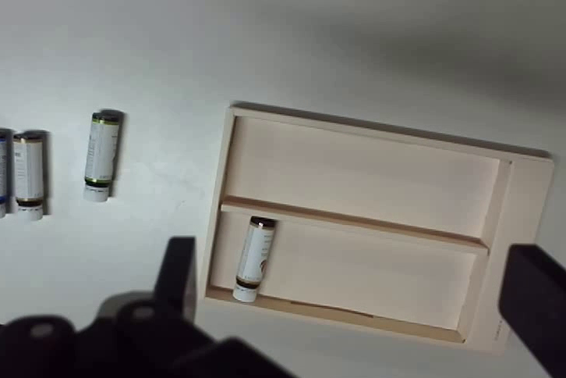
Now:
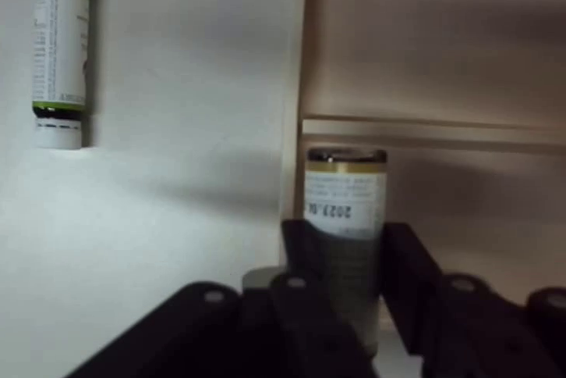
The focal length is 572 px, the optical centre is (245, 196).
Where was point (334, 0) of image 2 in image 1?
[248, 138]
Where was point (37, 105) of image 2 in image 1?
[87, 178]
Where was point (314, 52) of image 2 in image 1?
[235, 164]
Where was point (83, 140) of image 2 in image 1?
[108, 195]
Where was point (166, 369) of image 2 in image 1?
on the gripper
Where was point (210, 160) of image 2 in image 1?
[175, 212]
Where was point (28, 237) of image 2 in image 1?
[74, 240]
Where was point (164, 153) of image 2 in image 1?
[151, 206]
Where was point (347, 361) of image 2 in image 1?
on the gripper
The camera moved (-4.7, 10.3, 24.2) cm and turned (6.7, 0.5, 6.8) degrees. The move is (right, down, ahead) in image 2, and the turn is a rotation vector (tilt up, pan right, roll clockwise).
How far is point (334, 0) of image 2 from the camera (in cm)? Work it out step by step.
In image 1: (248, 138)
Lens distortion: small
Corrected for the turn = (248, 138) rotated by (-6.7, -0.5, -6.8) degrees = (240, 205)
Parallax in y = 205 - 0 = 205 px
Pixels from centre = 205 - 196 = 9 px
Depth = (focal length * move down - pixels from centre * move ahead) / parallax = (572 * 10.3 - 9 * 24.2) / 205 = (5891.6 - 217.8) / 205 = 5673.8 / 205 = 27.7 cm
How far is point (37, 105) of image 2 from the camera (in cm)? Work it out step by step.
In image 1: (87, 178)
Lens distortion: small
Corrected for the turn = (87, 178) rotated by (-6.7, -0.5, -6.8) degrees = (84, 264)
Parallax in y = 264 - 105 = 159 px
Pixels from centre = 264 - 196 = 68 px
Depth = (focal length * move down - pixels from centre * move ahead) / parallax = (572 * 10.3 - 68 * 24.2) / 159 = (5891.6 - 1645.6) / 159 = 4246 / 159 = 26.7 cm
